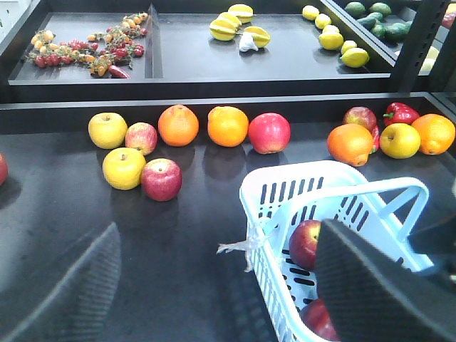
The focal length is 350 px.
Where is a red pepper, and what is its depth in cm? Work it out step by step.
Pixel: (400, 112)
Edge pixels: (384, 114), (418, 112)
Span in the image = sqrt((418 - 384)^2 + (114 - 112)^2) = 34 px
Actual span: about 8.0 cm
Distance from the camera = focal length * actual span / span in the image = 350 * 8.0 / 34 = 82.4 cm
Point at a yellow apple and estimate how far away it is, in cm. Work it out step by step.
Pixel: (108, 127)
Edge pixels: (88, 130), (126, 130)
Span in the image = 126 - 88 = 38 px
Actual span: about 7.7 cm
Distance from the camera = focal length * actual span / span in the image = 350 * 7.7 / 38 = 70.9 cm
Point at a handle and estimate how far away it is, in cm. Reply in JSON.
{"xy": [415, 189], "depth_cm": 42.0}
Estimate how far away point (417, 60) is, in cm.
87.7
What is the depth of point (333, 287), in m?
0.105
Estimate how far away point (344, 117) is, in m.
0.859
